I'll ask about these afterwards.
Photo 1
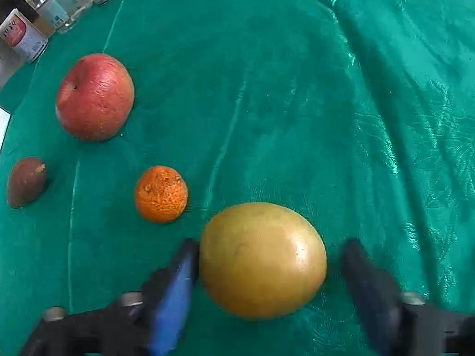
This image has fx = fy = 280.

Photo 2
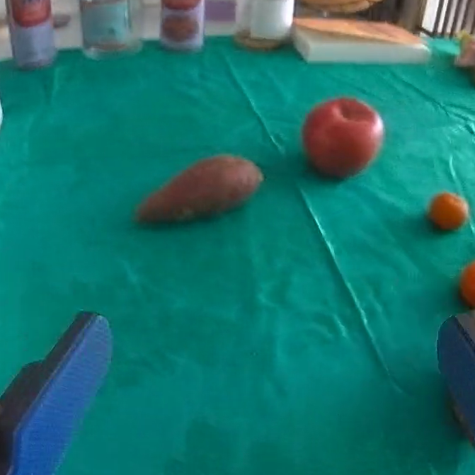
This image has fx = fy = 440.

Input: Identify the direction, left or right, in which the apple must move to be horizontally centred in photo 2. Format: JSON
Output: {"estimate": "left"}
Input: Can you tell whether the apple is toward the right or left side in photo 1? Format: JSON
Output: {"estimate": "left"}
